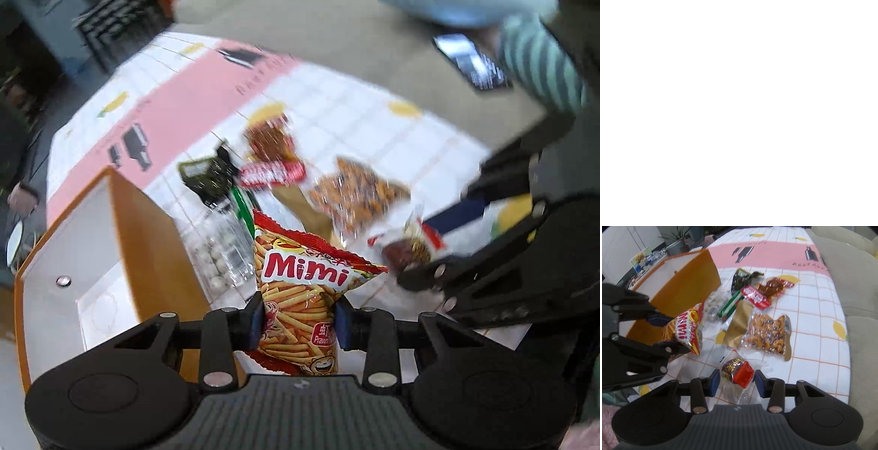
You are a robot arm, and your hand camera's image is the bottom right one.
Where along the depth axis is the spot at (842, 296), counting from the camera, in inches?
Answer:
9.4 inches
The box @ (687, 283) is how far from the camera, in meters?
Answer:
0.238 meters
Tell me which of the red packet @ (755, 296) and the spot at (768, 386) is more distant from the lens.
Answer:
the red packet @ (755, 296)
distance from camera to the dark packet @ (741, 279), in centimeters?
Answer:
28.4 centimeters
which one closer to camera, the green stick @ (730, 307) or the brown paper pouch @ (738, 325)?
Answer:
the brown paper pouch
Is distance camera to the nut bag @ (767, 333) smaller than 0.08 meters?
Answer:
no
